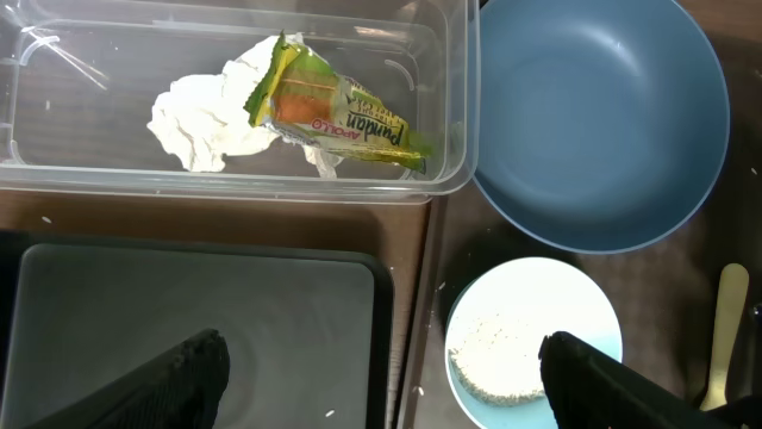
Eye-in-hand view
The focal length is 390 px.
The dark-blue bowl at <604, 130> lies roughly 302 mm from the fingertips.
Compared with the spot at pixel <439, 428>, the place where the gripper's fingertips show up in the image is higher.
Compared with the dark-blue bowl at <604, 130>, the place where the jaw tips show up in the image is lower.
